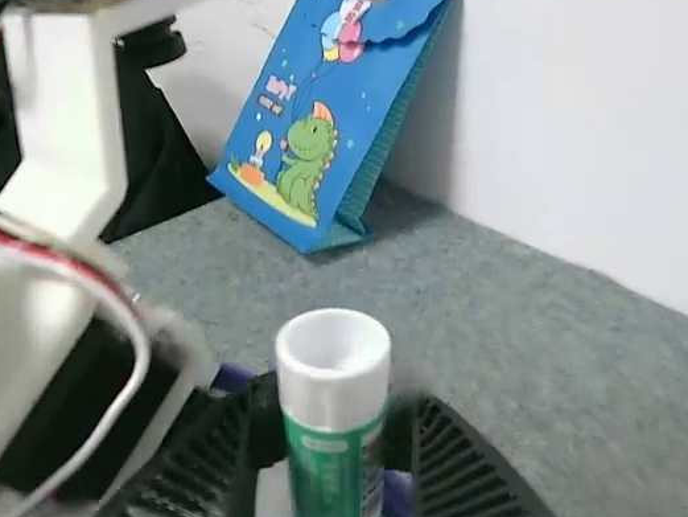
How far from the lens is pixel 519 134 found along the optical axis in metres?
0.517

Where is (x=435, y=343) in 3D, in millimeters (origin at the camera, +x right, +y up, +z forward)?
(70, -65, 453)

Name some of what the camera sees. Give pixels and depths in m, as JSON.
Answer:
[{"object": "white wall", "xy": [617, 119], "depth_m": 0.444}]

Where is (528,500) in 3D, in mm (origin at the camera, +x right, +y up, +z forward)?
(28, -37, 89)

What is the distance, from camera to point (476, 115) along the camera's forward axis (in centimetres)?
54.7

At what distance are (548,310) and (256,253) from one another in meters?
0.274

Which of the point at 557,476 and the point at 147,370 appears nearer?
the point at 147,370

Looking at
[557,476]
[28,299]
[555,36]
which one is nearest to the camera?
[28,299]

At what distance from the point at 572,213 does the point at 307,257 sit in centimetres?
24.1

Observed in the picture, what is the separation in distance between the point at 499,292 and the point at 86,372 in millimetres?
392

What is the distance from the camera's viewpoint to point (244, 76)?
910 mm

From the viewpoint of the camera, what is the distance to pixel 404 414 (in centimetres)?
12.1

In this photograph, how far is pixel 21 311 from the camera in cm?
14.7

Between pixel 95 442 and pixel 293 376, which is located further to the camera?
pixel 95 442

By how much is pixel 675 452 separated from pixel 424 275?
0.783 feet

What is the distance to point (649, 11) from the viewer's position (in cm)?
39.9

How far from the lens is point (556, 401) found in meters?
0.396

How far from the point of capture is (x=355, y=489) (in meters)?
0.119
